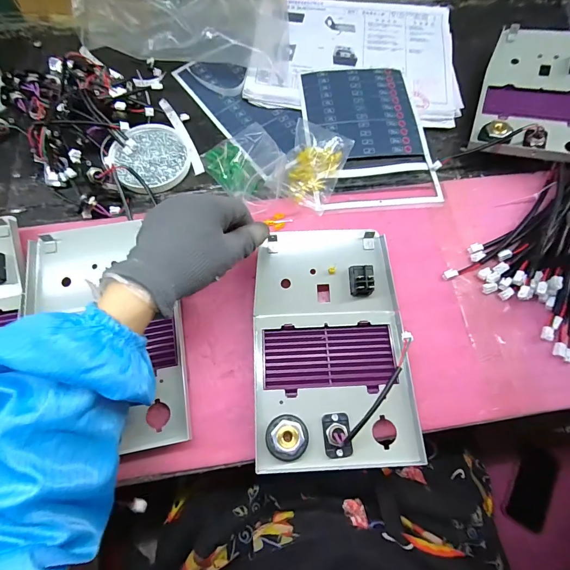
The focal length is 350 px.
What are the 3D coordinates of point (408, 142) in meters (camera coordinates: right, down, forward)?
(0.167, -0.192, 0.467)

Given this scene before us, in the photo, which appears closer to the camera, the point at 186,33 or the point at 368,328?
the point at 368,328

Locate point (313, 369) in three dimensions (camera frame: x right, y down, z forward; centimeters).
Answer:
(2.9, 8.5, 35.1)

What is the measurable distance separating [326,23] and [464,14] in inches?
9.64

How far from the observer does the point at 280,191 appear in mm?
421

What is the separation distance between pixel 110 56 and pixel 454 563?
709mm

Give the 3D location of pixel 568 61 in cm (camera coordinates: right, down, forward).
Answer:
(39.6, -31.3, 48.5)

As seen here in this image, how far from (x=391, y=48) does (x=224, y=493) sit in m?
0.677

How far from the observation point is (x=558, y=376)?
1.209 ft

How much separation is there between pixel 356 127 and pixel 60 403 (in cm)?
45.1

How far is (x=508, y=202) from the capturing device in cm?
43.4

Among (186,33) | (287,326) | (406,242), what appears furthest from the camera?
(186,33)

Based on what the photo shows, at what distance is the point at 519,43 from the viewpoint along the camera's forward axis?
514 mm

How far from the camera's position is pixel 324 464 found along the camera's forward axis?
0.310 m

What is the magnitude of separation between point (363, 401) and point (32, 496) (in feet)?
0.850

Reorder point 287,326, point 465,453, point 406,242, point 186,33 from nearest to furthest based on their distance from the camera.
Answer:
point 287,326 < point 406,242 < point 186,33 < point 465,453

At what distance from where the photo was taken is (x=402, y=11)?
22.29 inches

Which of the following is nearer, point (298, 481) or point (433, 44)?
point (298, 481)

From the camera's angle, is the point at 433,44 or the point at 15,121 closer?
the point at 15,121

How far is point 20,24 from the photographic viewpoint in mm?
535

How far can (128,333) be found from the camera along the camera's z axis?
0.799 feet

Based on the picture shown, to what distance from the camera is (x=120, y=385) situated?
22.6 centimetres

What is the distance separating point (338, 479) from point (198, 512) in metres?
0.182
